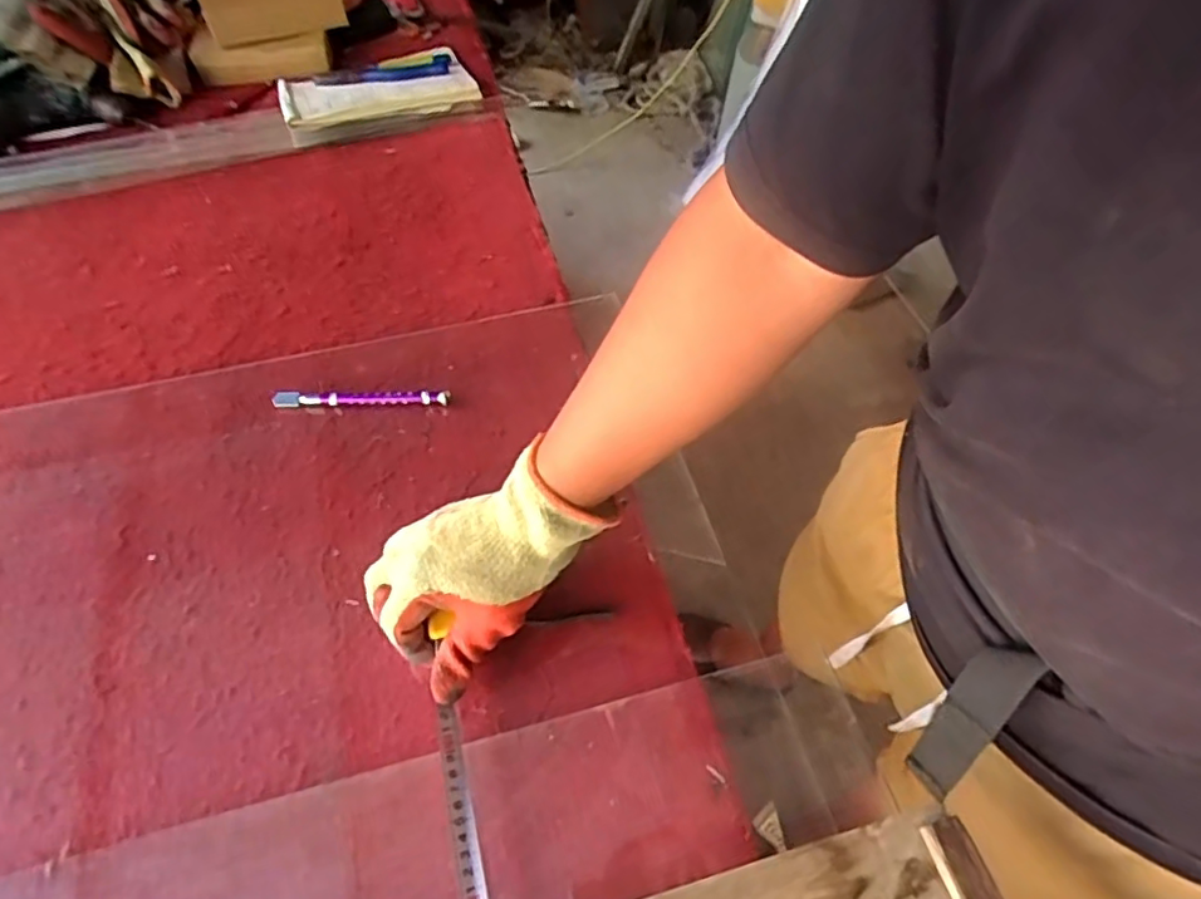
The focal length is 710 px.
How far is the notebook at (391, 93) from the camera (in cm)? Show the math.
Edges: (281, 114), (469, 73)
Real span parallel to the image plane ≈ 30.1 cm
Span in pixels = √((469 − 281)² + (114 − 73)²) = 192 px
Depth = focal length × real span / span in pixels = 710 × 30.1 / 192 = 111.3 cm
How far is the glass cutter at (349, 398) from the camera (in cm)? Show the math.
Edges: (271, 401), (451, 398)
Real span parallel to the image plane ≈ 17.7 cm
Span in pixels = √((451 − 271)² + (401 − 398)²) = 180 px
Depth = focal length × real span / span in pixels = 710 × 17.7 / 180 = 69.8 cm
